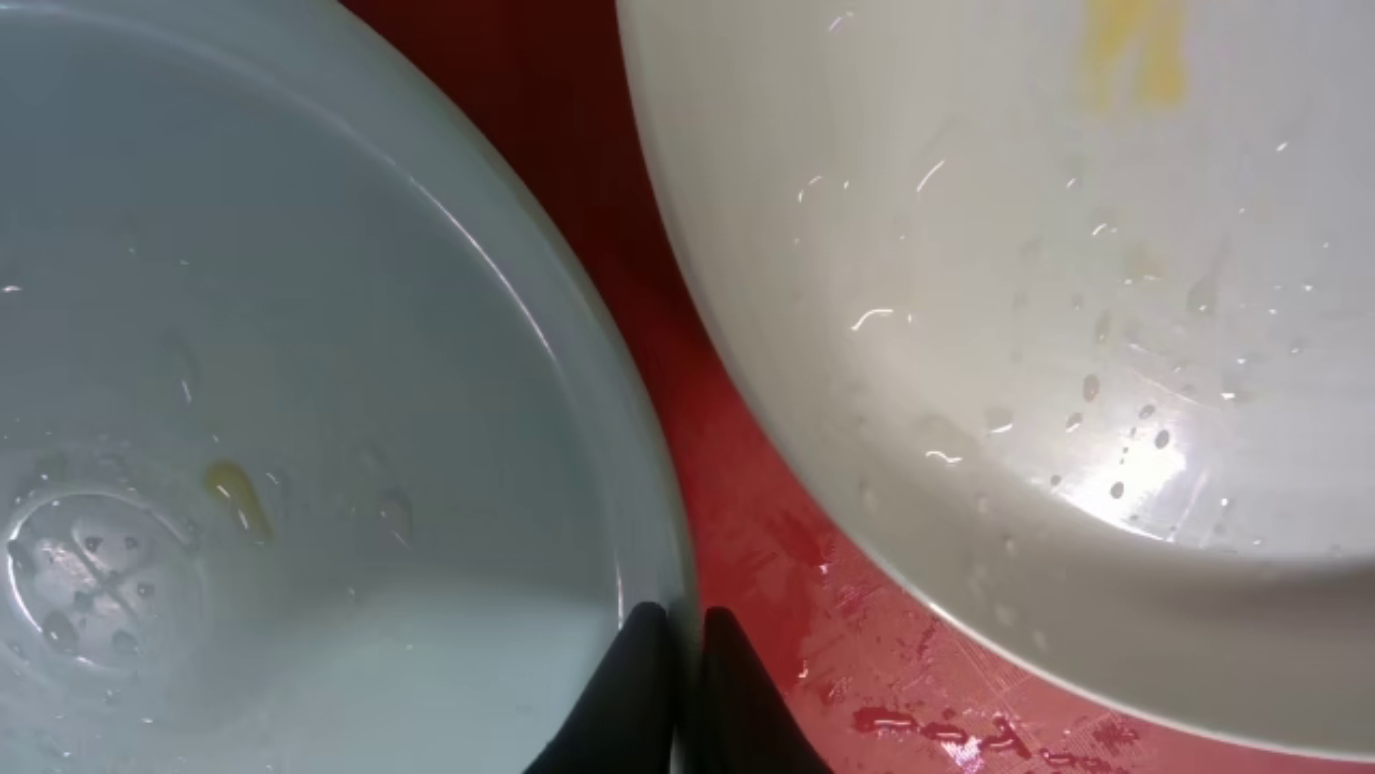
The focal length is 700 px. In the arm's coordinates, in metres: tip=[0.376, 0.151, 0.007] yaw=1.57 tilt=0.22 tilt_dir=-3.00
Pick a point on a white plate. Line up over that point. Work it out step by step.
White plate: pixel (1019, 203)
Where the gripper would land: (682, 598)
Offset right in the image ≈ 0.042 m
Offset up in the image ≈ 0.058 m
Image right, in the arm's axes = (cos(yaw), sin(yaw)) = (cos(1.57), sin(1.57)) = (0.001, 1.000)
Image up, in the arm's axes = (-sin(yaw), cos(yaw)) = (-1.000, 0.001)
Move = offset right × image right + offset up × image up = 0.042 × (0.001, 1.000) + 0.058 × (-1.000, 0.001) = (-0.058, 0.042) m
New position = tip + move = (0.376, 0.151) + (-0.058, 0.042) = (0.318, 0.193) m
Length of the move = √((-0.058)² + 0.042²) = 0.072 m
Lined up already (within 0.02 m)? 0.072 ≥ 0.02, so no
